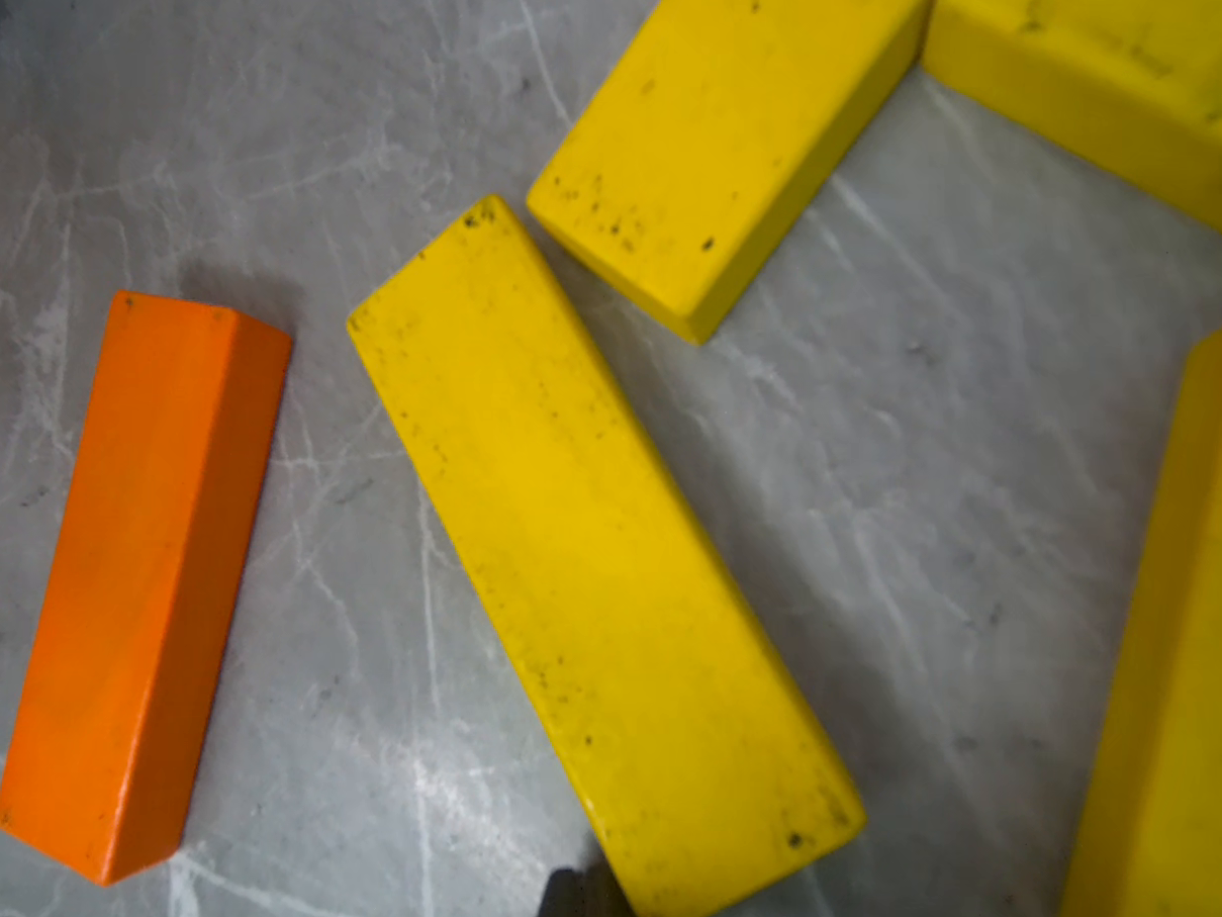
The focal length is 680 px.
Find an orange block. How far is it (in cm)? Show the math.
Location: (150, 559)
Endpoints: (52, 571), (231, 612)
Size in the image = √((231 - 52)² + (612 - 571)²) = 184 px
Real size ≈ 3.1 cm
Distance from the camera = focal length × real size / size in the image = 680 × 3.1 / 184 = 11.5 cm
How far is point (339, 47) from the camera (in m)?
0.127
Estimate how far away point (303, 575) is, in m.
0.119
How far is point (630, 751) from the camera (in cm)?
8.6
